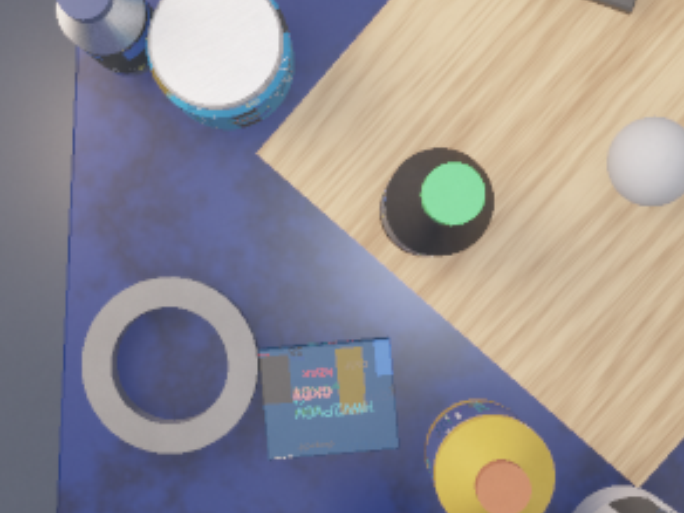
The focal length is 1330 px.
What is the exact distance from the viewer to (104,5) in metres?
0.720

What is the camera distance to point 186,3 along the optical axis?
77.7 cm

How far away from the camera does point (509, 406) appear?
0.875m

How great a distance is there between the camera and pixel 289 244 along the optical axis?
87.5 cm

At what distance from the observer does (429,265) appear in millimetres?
875

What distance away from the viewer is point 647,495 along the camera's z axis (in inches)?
33.35
